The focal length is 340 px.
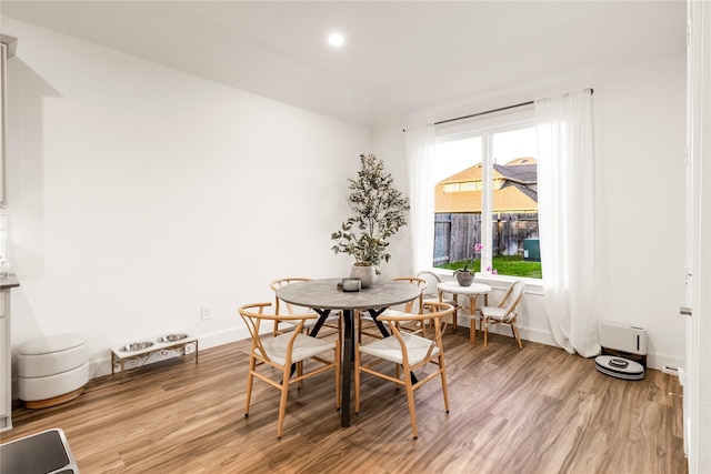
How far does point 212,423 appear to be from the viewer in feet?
7.59

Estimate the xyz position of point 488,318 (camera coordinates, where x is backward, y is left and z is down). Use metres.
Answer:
(-3.80, -1.46, 0.89)

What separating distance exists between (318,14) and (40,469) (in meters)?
3.34

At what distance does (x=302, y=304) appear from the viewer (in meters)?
2.34

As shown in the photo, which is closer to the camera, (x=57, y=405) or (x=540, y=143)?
(x=57, y=405)

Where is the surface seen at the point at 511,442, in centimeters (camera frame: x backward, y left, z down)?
(-213, -96, 127)

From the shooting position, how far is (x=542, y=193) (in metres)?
3.83

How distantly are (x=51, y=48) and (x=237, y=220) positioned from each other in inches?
81.5

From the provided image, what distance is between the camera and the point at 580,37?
3174mm

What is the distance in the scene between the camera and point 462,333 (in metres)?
4.30

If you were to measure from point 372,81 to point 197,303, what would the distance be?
11.1ft

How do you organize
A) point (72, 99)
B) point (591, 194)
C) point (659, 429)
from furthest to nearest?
point (591, 194)
point (72, 99)
point (659, 429)

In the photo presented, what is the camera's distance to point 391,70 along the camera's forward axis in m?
4.07

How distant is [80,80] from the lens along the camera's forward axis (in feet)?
9.37

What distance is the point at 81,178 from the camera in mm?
2875

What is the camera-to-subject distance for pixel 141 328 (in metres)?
3.23

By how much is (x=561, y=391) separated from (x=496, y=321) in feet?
3.66

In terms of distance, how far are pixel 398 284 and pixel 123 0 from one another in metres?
3.18

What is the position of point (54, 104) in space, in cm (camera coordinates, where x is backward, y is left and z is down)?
(-274, 239, -105)

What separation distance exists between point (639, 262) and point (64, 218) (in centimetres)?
511

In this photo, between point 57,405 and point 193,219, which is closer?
point 57,405

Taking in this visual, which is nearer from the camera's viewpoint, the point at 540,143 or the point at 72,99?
the point at 72,99

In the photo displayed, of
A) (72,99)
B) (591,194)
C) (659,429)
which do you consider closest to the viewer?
(659,429)
